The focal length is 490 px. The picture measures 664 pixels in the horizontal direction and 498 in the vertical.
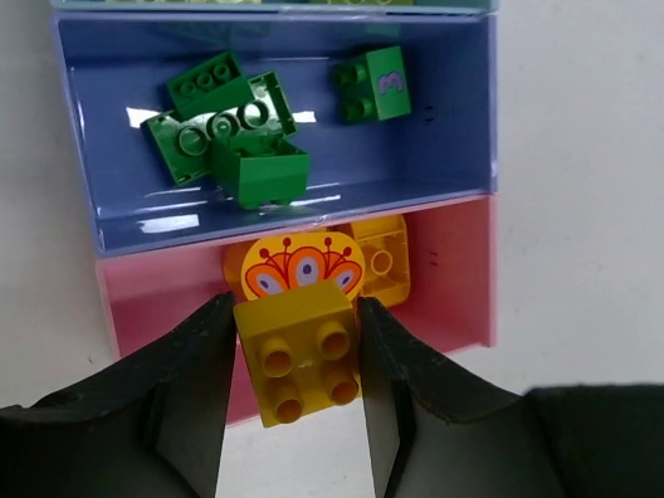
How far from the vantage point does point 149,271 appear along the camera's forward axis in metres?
0.229

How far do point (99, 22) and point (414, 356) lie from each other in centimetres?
13.4

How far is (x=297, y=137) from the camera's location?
0.251 m

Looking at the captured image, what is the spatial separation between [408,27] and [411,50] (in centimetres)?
4.6

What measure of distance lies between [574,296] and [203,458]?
0.339 meters

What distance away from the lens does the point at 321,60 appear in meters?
0.249

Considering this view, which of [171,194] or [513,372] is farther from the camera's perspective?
[513,372]

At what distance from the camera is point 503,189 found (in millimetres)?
324

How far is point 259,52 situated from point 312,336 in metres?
0.142

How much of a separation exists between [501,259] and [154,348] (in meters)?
0.278

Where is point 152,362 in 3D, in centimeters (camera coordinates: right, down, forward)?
(-3.4, 2.2, 9.2)

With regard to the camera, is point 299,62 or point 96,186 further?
point 299,62

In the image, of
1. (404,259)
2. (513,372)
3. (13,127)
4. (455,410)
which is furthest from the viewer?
(513,372)

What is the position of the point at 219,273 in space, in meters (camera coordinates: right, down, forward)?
(-0.057, 0.012, 0.245)

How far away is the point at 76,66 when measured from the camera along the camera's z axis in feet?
0.651

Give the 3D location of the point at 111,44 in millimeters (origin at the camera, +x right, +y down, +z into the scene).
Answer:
(-80, -74, 175)

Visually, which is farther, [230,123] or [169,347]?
[230,123]

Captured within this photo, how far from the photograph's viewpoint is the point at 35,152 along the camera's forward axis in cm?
20.4

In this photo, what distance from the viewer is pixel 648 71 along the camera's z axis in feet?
1.204

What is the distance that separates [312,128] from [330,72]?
0.099ft

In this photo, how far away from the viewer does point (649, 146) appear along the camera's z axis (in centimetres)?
38.3

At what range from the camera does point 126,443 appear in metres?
0.066

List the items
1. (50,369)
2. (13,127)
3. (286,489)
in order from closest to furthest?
(13,127), (50,369), (286,489)
